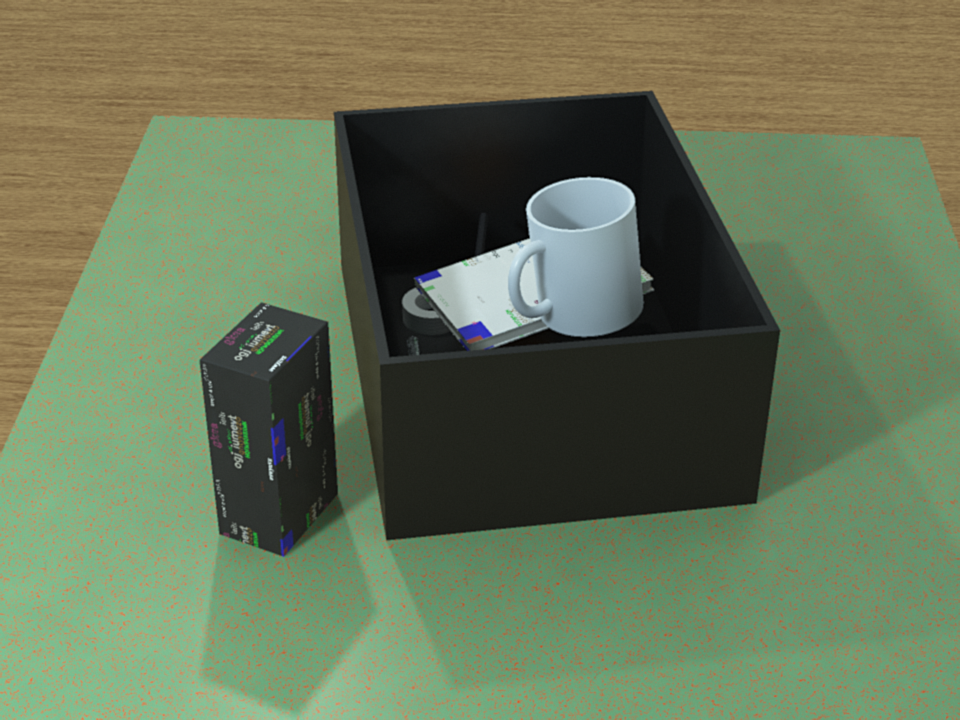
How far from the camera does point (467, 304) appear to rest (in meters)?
1.400

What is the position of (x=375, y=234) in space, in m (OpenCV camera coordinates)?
(-0.100, -0.121, 1.589)

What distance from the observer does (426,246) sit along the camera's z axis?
1606 mm

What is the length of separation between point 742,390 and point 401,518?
0.920ft

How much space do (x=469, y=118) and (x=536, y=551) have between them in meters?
0.450

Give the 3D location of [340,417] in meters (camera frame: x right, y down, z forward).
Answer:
(-0.120, 0.049, 1.421)

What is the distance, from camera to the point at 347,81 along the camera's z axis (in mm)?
3400

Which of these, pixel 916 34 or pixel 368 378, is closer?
pixel 368 378

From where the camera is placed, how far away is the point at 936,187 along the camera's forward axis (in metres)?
1.750

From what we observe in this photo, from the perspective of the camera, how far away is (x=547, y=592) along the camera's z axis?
124.7 cm

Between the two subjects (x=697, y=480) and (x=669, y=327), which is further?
(x=669, y=327)

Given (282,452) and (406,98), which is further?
(406,98)

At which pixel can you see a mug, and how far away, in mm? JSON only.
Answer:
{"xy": [583, 261], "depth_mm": 1299}

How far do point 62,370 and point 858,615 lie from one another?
2.364 ft

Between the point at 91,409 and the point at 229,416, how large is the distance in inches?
10.20

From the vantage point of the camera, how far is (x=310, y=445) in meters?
1.267

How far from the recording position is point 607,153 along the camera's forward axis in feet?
5.173

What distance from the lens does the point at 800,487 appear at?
1349mm
